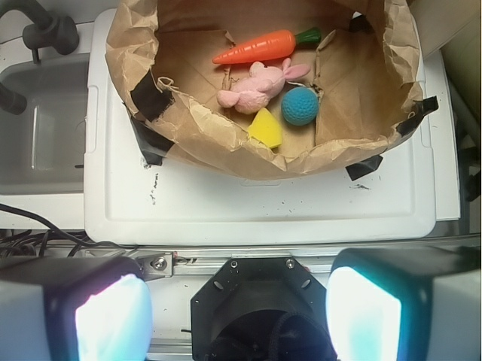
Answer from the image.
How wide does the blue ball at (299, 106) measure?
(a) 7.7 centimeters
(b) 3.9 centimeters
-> (b) 3.9 centimeters
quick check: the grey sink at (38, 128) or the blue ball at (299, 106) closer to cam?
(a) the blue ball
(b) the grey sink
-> (a) the blue ball
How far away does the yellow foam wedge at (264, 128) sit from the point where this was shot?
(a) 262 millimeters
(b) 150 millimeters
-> (a) 262 millimeters
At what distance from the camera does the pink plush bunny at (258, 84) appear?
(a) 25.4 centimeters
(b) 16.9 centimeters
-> (a) 25.4 centimeters
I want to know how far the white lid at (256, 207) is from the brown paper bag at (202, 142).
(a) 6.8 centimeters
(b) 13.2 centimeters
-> (b) 13.2 centimeters
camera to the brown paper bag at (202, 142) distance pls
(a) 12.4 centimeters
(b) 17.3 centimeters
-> (b) 17.3 centimeters
